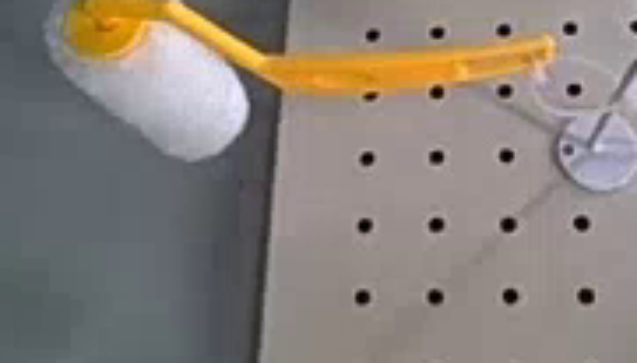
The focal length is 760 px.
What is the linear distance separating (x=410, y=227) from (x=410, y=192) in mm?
15

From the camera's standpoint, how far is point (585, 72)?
310 mm

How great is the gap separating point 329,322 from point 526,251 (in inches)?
3.23

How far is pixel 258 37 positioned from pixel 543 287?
0.186 meters

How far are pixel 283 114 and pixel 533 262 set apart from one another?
4.85 inches

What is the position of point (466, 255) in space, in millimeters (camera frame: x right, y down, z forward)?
(59, 29, 298)

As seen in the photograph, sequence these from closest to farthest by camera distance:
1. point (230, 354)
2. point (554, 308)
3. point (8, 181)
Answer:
point (554, 308) < point (230, 354) < point (8, 181)

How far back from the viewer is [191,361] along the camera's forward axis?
0.339 m

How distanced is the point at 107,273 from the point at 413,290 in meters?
0.144

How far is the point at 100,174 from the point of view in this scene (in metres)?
0.376

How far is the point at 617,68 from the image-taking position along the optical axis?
12.09 inches

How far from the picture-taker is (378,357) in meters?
0.294

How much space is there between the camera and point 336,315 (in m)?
0.302

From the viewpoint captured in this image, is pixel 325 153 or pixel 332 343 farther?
pixel 325 153

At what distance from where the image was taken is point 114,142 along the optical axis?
14.97 inches

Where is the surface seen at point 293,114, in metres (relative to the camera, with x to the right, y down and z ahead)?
(-0.009, -0.029, 0.333)

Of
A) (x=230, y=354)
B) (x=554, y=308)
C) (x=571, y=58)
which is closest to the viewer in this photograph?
(x=554, y=308)

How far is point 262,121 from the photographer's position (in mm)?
367

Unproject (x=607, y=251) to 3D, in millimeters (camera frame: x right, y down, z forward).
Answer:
(113, 28, 286)

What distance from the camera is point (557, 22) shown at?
1.048 ft
